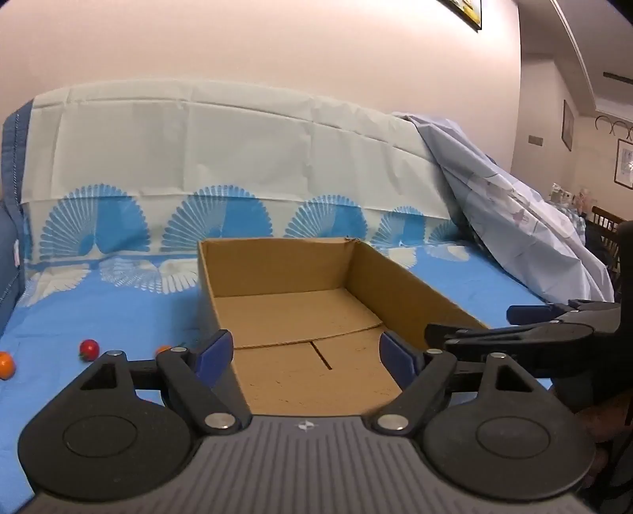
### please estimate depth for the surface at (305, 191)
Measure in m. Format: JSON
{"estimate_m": 0.761}

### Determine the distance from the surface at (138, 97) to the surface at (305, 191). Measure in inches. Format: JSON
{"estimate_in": 19.3}

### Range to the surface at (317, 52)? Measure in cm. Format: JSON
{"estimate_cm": 78.9}

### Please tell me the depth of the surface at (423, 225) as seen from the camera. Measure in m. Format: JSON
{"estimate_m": 1.014}

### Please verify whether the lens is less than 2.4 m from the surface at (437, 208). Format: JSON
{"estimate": true}

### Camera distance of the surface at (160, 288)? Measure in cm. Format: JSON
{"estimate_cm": 51.3}

